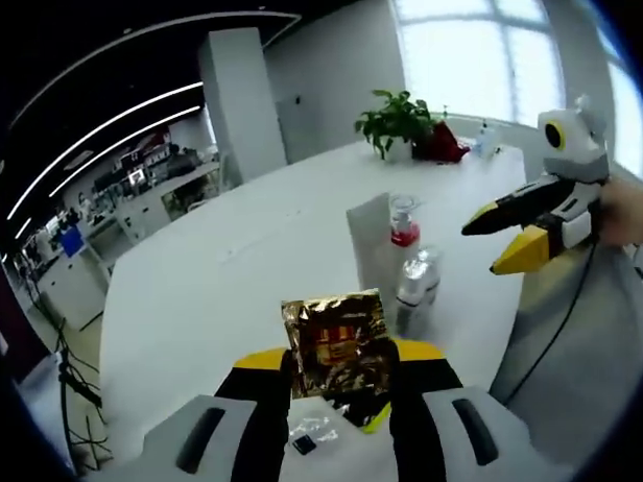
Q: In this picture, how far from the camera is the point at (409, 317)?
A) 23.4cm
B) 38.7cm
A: A)
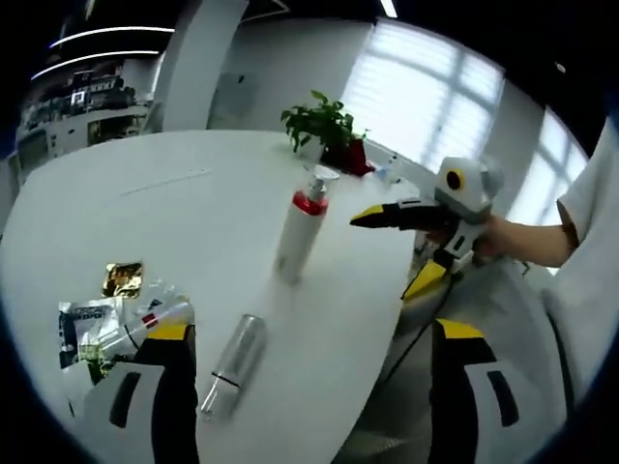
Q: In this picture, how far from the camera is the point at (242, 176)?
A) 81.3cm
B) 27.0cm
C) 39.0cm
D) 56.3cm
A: D)
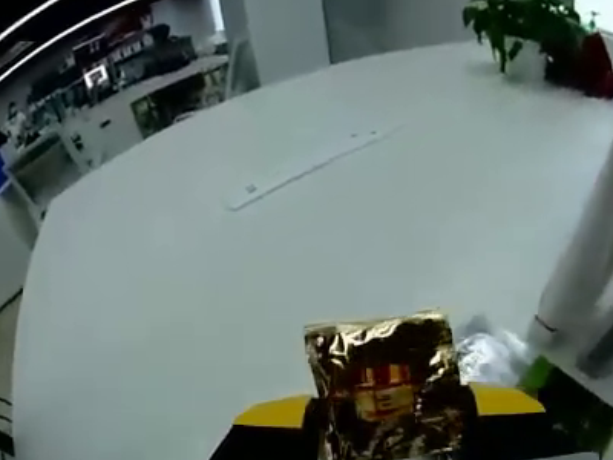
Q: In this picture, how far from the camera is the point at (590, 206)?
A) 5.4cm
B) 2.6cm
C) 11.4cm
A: C)
